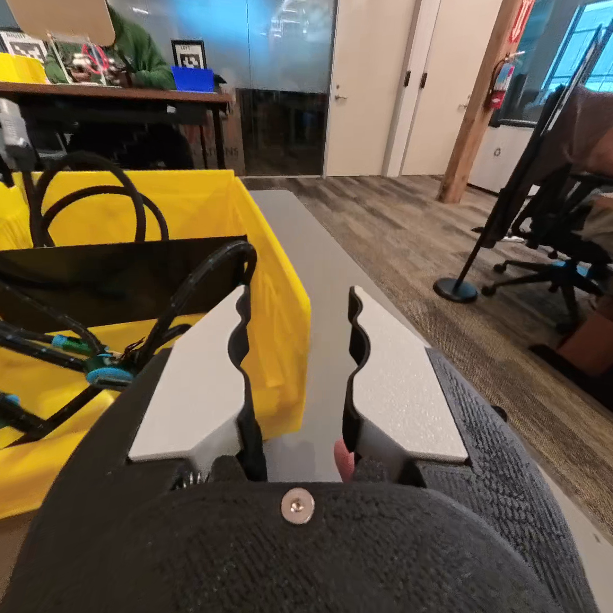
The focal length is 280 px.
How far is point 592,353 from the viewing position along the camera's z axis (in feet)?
3.809

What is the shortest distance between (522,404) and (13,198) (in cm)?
143.8

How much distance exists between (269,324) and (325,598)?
143 mm

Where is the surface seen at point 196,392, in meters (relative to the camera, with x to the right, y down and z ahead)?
(-0.030, 0.024, 0.076)

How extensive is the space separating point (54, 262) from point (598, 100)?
6.726 feet

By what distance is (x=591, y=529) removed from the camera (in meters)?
0.148

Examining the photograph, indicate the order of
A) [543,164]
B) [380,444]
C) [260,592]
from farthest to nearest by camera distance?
[543,164] → [380,444] → [260,592]

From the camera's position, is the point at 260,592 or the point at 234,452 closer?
the point at 260,592

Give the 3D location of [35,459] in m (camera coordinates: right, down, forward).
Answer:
(-0.110, 0.062, 0.109)

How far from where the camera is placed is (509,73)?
8.179 feet

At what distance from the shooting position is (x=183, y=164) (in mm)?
1952

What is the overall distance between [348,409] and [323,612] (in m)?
0.039

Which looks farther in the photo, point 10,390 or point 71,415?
point 10,390

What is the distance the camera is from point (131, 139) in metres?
1.399

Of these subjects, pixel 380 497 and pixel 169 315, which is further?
pixel 169 315

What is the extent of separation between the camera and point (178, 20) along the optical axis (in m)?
2.739

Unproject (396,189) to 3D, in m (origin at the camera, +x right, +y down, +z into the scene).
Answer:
(1.145, -1.493, 3.635)

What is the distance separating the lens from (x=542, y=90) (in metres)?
3.702

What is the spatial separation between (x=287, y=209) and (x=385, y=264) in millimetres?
1501

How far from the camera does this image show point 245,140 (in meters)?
3.527

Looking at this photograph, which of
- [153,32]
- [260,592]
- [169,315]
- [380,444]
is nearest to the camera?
[260,592]

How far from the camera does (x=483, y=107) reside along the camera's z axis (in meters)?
2.700

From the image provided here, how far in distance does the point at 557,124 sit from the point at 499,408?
1293 mm
